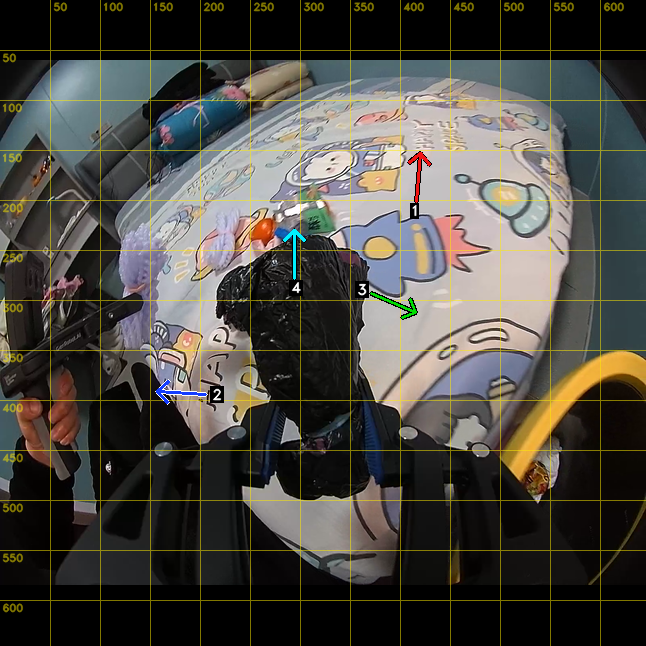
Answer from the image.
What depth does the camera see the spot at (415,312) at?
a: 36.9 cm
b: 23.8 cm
b
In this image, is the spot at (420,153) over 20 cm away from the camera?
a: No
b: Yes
b
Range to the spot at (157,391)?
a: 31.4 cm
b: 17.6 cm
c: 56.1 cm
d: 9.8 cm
a
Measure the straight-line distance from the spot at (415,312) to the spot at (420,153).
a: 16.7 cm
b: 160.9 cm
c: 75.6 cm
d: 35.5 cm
d
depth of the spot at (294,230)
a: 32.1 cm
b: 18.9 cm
a
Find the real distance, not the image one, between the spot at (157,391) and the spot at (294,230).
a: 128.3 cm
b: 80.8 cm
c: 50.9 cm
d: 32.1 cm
d
